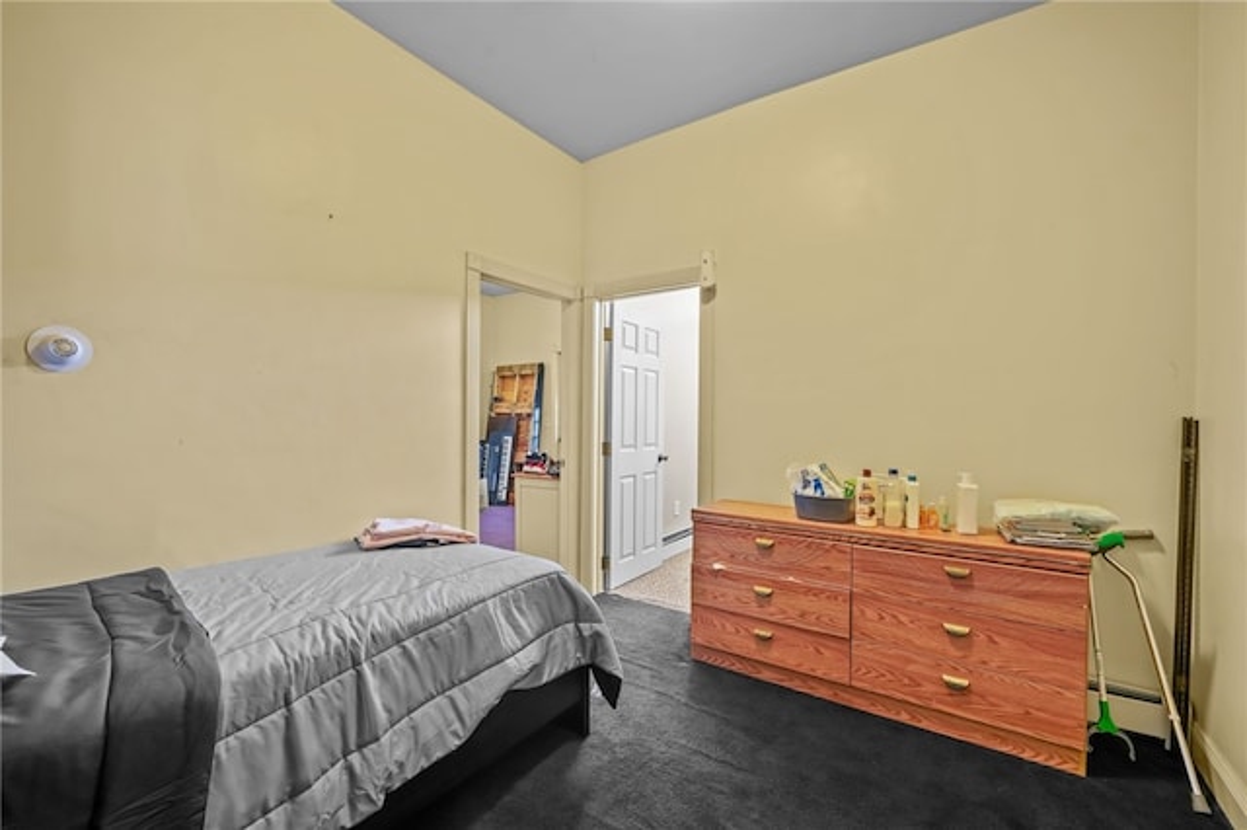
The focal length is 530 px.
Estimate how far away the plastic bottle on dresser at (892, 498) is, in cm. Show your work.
Edges: (892, 468), (892, 528)
Real span ≈ 26.4 cm
Span in the image = 528 - 468 = 60 px
Distance from the camera = focal length × real span / span in the image = 530 × 26.4 / 60 = 233.2 cm
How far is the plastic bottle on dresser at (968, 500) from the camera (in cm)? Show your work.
Edges: (967, 472), (966, 535)
Real span ≈ 25.4 cm
Span in the image = √((967 - 966)² + (535 - 472)²) = 63 px
Distance from the camera = focal length × real span / span in the image = 530 × 25.4 / 63 = 213.7 cm
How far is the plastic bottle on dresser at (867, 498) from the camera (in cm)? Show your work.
Edges: (866, 468), (866, 527)
Real span ≈ 26.5 cm
Span in the image = 527 - 468 = 59 px
Distance from the camera = focal length × real span / span in the image = 530 × 26.5 / 59 = 238.1 cm
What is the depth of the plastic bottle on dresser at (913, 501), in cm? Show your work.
Edges: (912, 473), (912, 529)
Real span ≈ 23.9 cm
Span in the image = 529 - 473 = 56 px
Distance from the camera = focal length × real span / span in the image = 530 × 23.9 / 56 = 226.2 cm
